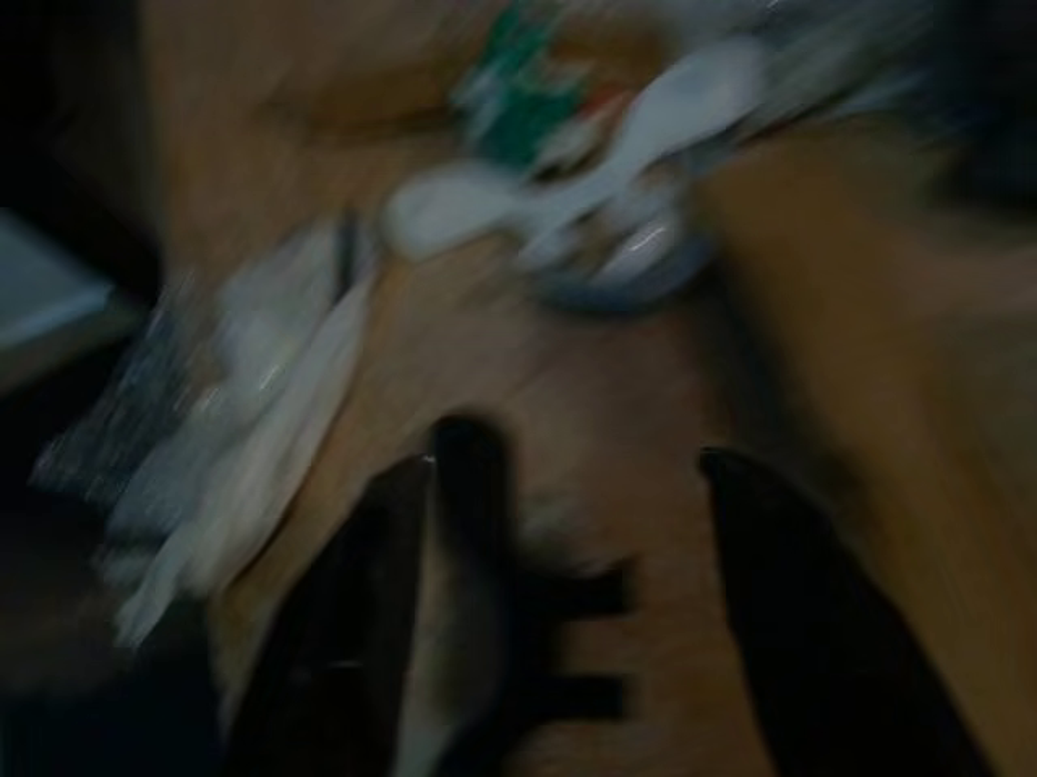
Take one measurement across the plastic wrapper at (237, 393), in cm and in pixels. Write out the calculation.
Physical size ≈ 11.1 cm
Edges: (102, 564), (362, 237)
Size in the image = √((362 - 102)² + (564 - 237)²) = 418 px
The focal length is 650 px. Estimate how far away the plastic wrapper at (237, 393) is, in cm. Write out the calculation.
Distance from the camera = focal length × physical size / size in the image = 650 × 11.1 / 418 = 17.3 cm
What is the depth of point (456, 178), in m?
0.176
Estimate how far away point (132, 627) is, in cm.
15.2
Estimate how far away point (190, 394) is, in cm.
19.2
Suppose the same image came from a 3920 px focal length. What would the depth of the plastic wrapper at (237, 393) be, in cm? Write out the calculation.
Distance from the camera = focal length × physical size / size in the image = 3920 × 11.1 / 418 = 104.1 cm
